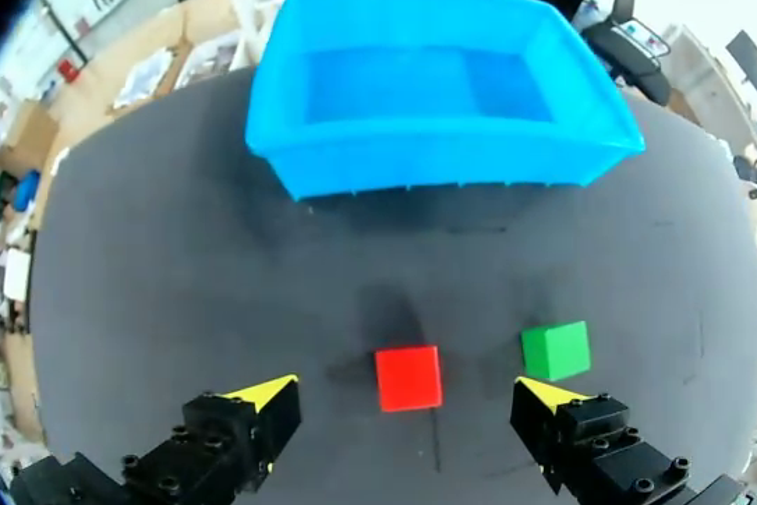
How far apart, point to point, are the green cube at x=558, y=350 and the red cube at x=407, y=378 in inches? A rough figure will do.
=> 3 inches
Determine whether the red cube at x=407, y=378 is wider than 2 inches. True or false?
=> false
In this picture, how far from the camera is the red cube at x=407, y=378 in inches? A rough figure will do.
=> 5 inches
